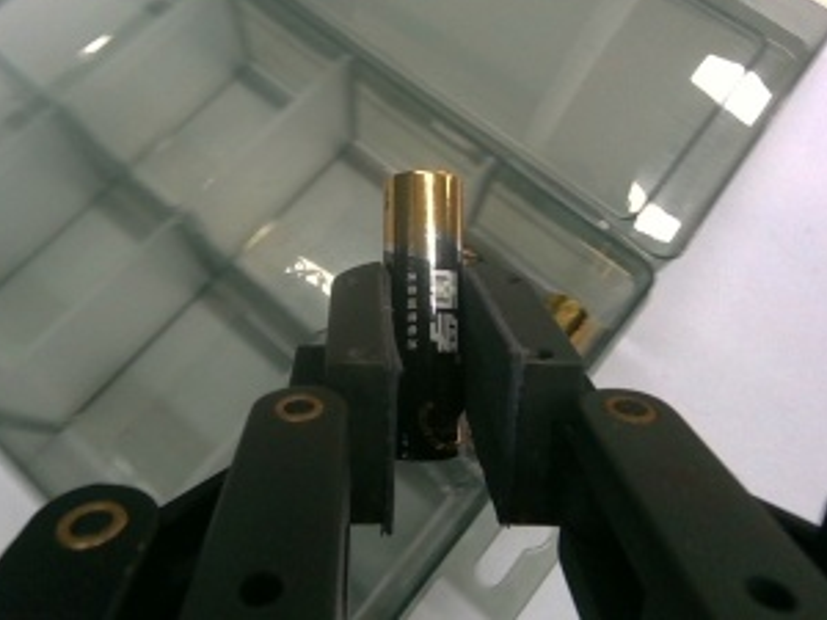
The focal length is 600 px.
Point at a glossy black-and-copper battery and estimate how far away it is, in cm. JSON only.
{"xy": [423, 194], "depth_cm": 9.7}
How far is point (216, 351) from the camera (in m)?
0.177
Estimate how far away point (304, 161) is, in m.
0.181
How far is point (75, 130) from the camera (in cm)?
16.6
